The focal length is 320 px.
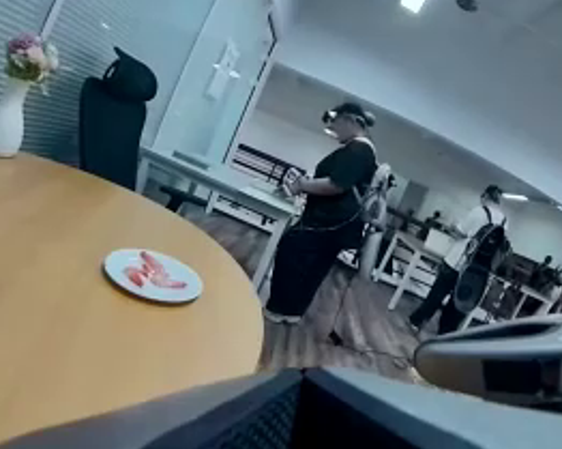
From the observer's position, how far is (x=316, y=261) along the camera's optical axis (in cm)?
205.5

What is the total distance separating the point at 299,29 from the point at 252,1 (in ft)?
4.79

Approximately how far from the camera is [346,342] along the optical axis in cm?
226.4

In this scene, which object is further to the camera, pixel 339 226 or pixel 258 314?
pixel 339 226

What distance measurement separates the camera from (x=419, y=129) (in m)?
3.86

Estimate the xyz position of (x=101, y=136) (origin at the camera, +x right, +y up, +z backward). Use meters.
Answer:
(-0.688, 0.329, -1.121)

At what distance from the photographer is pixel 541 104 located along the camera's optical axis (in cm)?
337.2

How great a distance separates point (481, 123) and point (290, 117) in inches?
100.02

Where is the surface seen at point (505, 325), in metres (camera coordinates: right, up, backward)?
(0.154, -0.072, -0.193)

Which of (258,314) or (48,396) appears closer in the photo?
(48,396)

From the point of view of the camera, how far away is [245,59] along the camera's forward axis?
2951 millimetres

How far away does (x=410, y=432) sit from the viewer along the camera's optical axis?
0.06m

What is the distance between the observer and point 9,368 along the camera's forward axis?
0.22 metres

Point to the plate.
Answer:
(153,276)

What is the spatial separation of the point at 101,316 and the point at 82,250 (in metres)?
0.17

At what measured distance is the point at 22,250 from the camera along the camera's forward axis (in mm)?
384

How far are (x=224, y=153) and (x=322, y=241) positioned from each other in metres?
2.24

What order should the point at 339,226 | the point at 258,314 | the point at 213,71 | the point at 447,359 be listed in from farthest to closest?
the point at 213,71 → the point at 339,226 → the point at 258,314 → the point at 447,359
